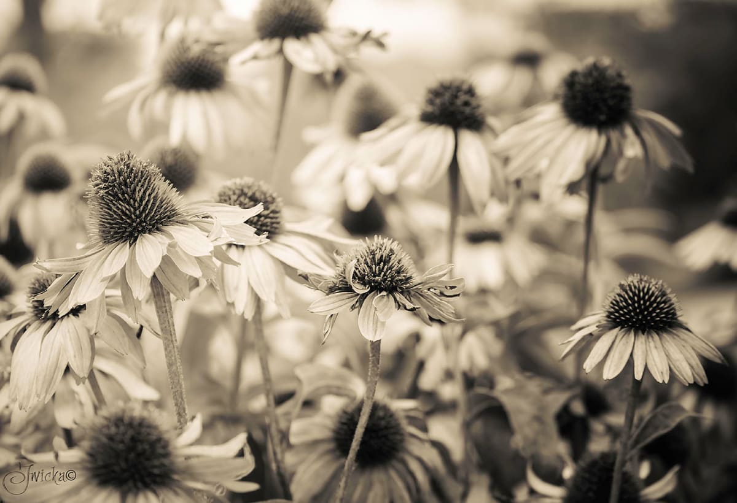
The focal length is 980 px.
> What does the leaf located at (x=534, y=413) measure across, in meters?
about 0.039 m
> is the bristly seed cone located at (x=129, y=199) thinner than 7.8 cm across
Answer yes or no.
yes
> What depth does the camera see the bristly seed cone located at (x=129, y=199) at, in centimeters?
about 33.6 cm
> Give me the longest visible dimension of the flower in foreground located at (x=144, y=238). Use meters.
about 0.079 m
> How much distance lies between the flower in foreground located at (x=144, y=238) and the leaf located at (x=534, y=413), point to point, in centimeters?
about 19.5 cm
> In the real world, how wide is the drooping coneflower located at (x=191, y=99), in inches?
about 2.8 in
